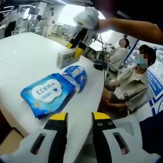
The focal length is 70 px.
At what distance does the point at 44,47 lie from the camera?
1.562 ft

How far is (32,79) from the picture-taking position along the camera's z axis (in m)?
0.253

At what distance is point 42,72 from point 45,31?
3.468 m

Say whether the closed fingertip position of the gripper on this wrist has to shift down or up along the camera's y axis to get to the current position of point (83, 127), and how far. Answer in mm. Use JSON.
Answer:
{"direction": "down", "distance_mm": 110}

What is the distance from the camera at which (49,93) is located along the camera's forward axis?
0.208 metres

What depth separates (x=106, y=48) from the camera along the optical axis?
5.686ft

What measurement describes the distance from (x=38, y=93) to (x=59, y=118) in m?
0.146

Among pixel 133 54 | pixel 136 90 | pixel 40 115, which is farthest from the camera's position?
pixel 133 54

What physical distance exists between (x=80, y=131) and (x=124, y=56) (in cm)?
168.7

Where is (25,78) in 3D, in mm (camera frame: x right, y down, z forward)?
(-236, -12, 236)

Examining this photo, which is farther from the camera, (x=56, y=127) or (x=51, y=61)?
(x=51, y=61)

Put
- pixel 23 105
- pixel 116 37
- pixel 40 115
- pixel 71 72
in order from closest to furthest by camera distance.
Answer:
pixel 40 115 < pixel 23 105 < pixel 71 72 < pixel 116 37

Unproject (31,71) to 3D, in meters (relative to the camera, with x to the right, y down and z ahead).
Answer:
(-0.234, -0.047, 0.274)

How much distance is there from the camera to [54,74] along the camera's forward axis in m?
0.269

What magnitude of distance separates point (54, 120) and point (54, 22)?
4950mm

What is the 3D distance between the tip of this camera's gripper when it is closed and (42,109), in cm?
10.9

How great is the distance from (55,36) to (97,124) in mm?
4431

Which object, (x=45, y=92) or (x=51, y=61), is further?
(x=51, y=61)

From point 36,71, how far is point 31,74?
3.4 cm

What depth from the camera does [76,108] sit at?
25.7 cm

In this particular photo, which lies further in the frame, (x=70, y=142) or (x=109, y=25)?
(x=109, y=25)

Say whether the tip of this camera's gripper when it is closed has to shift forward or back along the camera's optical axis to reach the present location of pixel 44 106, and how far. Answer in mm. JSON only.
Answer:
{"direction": "forward", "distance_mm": 50}

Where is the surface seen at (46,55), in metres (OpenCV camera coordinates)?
(-0.231, -0.175, 0.414)

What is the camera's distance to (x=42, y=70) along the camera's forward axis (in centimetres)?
31.1

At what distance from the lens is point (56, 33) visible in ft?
11.744

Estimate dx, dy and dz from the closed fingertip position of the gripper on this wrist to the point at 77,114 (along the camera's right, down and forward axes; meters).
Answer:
(-0.008, 0.070, 0.117)

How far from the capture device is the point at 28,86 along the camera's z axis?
0.604 ft
